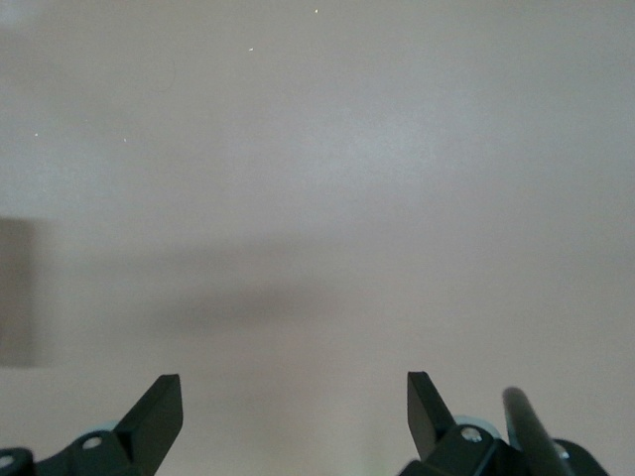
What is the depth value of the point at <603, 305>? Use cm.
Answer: Approx. 62.6 centimeters.
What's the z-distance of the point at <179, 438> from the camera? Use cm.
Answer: Approx. 64.9 centimeters.
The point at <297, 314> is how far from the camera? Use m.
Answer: Approx. 0.626 meters.
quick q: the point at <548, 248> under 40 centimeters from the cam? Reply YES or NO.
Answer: NO.
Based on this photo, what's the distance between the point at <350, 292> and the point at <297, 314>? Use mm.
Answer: Approx. 95 millimeters.
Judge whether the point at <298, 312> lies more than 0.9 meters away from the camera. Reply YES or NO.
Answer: NO.
